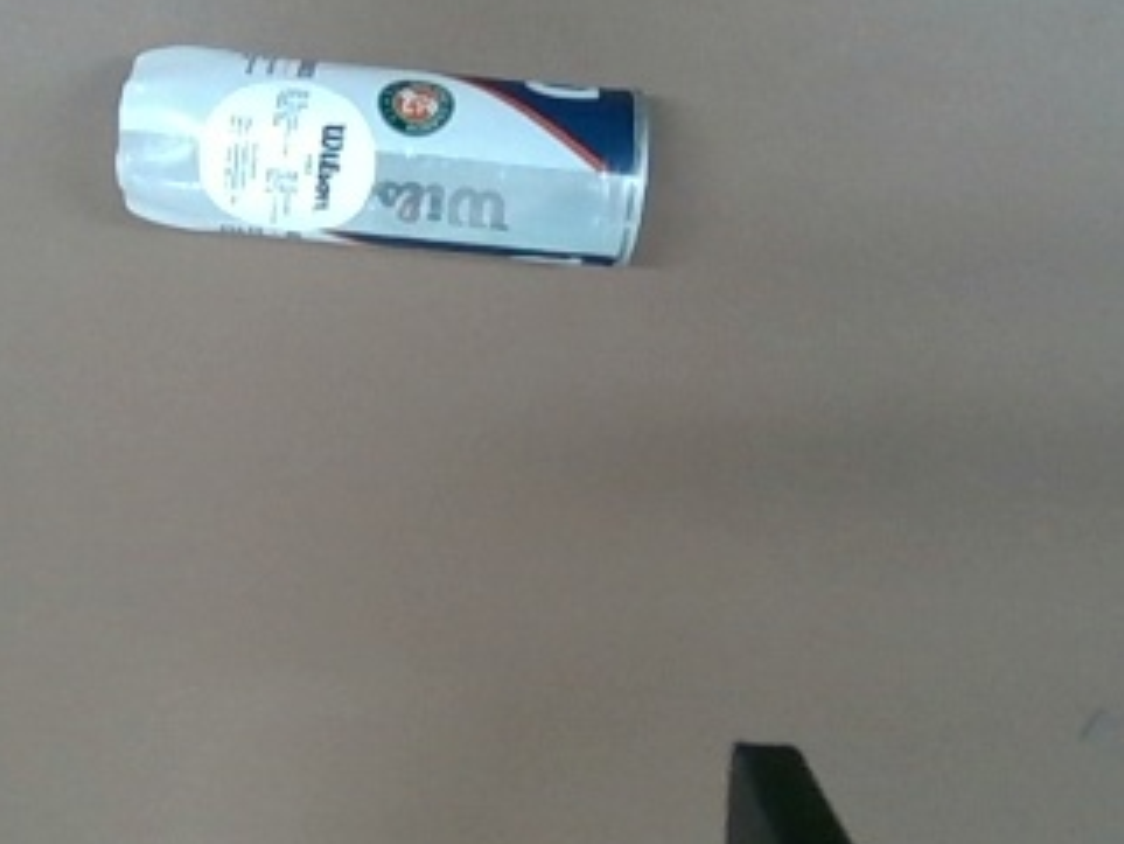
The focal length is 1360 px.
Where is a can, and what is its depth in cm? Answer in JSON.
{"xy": [243, 145], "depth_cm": 53.2}
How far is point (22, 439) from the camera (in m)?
0.629
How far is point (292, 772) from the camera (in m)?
0.657
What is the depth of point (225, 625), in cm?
64.4
